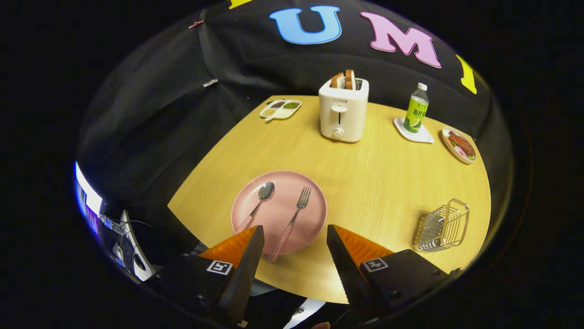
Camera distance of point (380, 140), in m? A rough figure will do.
0.40 metres from the camera.
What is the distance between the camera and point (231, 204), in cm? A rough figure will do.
Point (231, 204) sits about 34 centimetres away.
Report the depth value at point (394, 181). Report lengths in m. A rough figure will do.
Roughly 0.31 metres from the viewpoint.
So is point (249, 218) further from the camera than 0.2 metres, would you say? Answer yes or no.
Yes
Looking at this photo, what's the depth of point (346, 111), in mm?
About 333 millimetres from the camera.
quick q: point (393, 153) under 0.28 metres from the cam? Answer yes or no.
No
